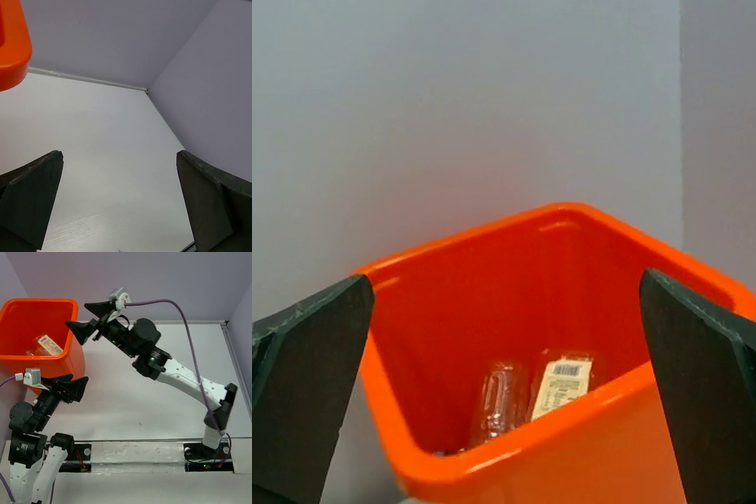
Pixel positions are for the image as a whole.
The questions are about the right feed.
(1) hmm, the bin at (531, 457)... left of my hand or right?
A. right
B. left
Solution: A
